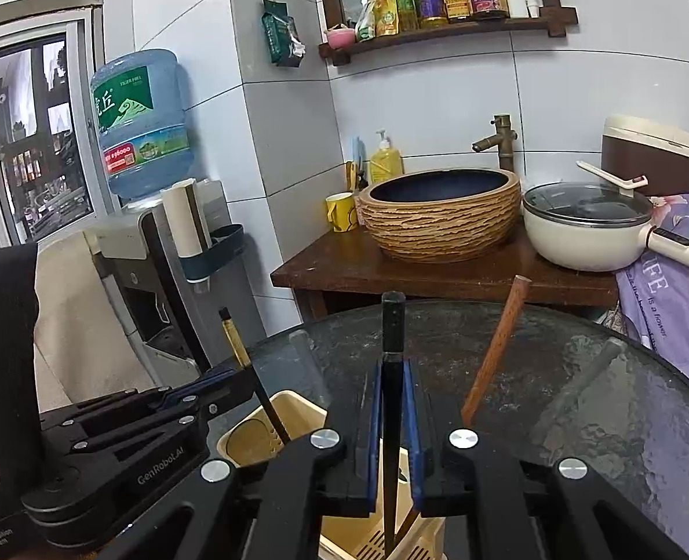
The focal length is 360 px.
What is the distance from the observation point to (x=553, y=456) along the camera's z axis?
28.7 cm

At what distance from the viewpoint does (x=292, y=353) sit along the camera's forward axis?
1.867 feet

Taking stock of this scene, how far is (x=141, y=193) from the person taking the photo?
82.1 centimetres

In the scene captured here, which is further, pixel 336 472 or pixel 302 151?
pixel 302 151

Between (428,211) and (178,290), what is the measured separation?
62.9 centimetres

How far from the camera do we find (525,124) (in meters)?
0.836

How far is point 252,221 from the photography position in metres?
0.941

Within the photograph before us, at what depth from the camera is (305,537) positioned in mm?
48

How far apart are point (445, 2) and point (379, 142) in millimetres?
476

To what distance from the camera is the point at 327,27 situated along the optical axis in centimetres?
94.0

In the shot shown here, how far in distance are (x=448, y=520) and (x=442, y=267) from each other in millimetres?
535

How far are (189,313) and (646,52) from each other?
1.427m

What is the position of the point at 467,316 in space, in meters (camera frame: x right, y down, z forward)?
(0.198, 0.060, 0.554)

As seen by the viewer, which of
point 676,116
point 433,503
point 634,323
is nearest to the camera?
point 433,503

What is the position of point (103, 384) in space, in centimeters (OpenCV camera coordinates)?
(-78.4, 32.9, 91.9)

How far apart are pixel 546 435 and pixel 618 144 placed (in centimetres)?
67.1

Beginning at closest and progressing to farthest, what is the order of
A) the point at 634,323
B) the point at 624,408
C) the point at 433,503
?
the point at 433,503
the point at 624,408
the point at 634,323

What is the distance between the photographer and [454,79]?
34.38 inches

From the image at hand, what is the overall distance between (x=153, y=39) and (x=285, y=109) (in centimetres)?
54.6

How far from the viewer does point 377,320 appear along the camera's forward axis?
60.5 centimetres

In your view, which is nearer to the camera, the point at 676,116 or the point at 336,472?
the point at 336,472

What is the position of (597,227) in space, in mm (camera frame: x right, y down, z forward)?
(422, -89, 487)

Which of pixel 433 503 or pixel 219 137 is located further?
pixel 219 137
